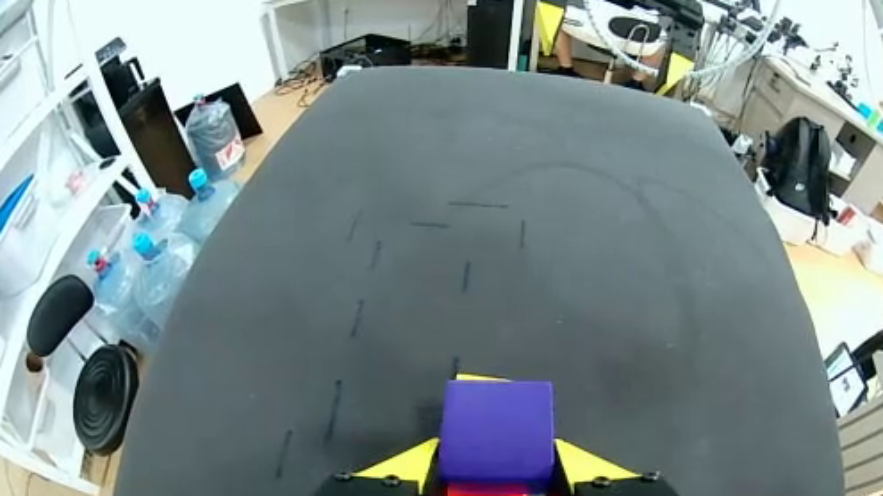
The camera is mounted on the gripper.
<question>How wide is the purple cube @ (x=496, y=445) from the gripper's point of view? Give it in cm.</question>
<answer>Around 3.2 cm across.</answer>
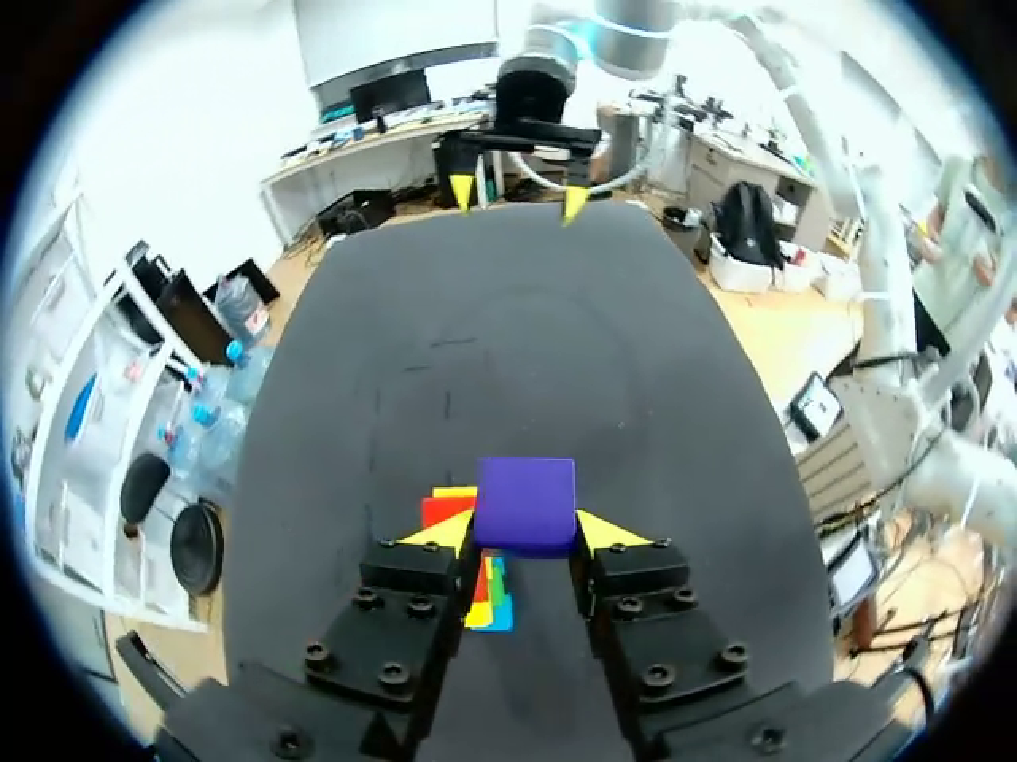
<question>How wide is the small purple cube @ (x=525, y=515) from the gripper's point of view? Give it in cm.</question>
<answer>Around 3.0 cm across.</answer>
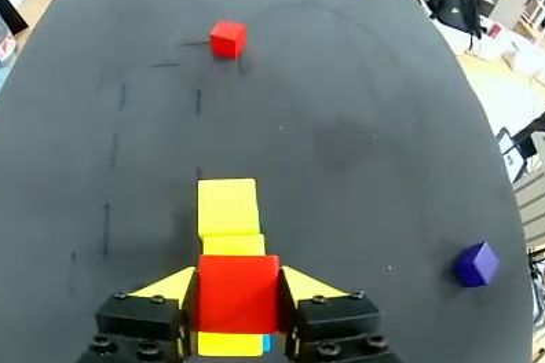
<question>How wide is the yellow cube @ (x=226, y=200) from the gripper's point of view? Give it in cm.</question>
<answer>Around 3.0 cm across.</answer>
